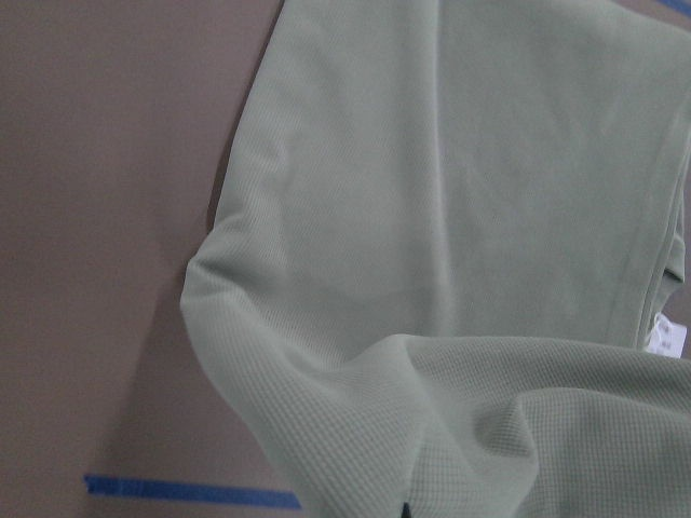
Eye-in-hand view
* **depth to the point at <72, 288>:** 10.6 inches.
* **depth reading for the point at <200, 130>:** 11.3 inches.
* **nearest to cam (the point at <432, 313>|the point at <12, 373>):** The point at <12, 373>.
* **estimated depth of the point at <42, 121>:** 10.4 inches.
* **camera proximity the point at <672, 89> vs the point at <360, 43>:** The point at <360, 43>.
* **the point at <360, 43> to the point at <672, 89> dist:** 9.9 inches.
